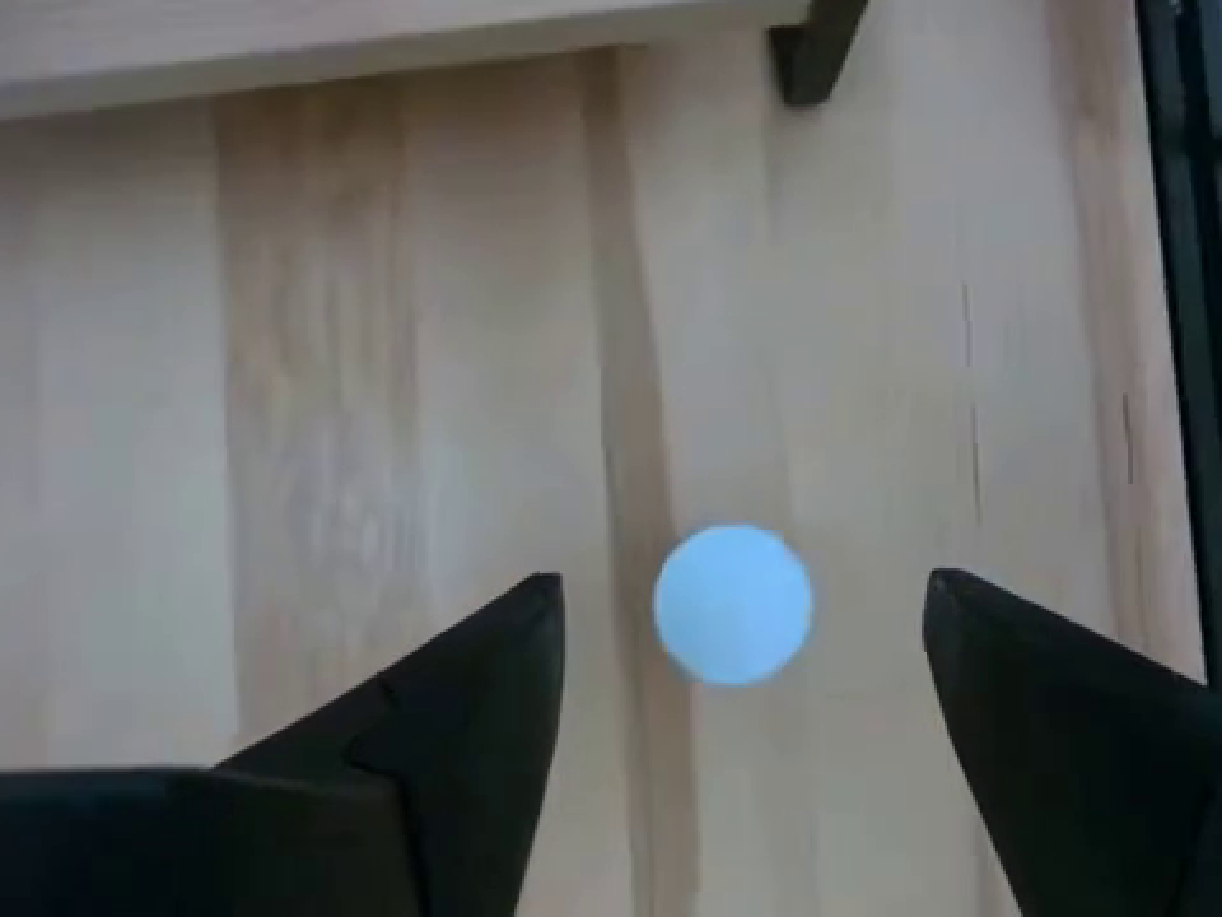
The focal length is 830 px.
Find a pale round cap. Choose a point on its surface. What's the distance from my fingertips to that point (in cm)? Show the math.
Where the fingertips would meet: at (745, 611), depth ≈ 11.0 cm
Pale round cap: at (734, 604), depth ≈ 13.5 cm
Forward = object depth - fingertip depth = 13.5 - 11.0 = 2.5 cm
Right of the fingertips ≈ 0.1 cm
Down from the fingertips ≈ 0.4 cm
Distance = sqrt(forward^2 + right^2 + down^2) = sqrt(2.5^2 + 0.1^2 + 0.4^2) = 2.5 cm
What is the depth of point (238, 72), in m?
0.155
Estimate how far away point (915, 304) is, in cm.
20.1
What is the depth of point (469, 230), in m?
0.198
